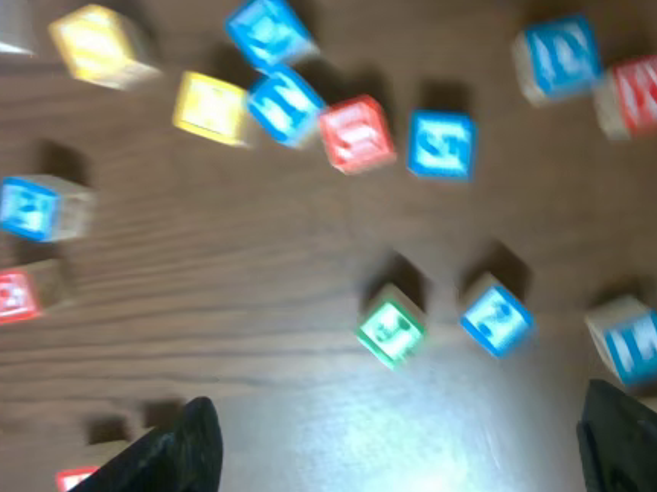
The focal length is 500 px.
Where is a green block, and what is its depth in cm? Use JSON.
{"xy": [390, 332], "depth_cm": 27.1}
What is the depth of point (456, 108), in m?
0.278
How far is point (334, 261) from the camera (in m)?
0.297
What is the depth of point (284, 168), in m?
0.290
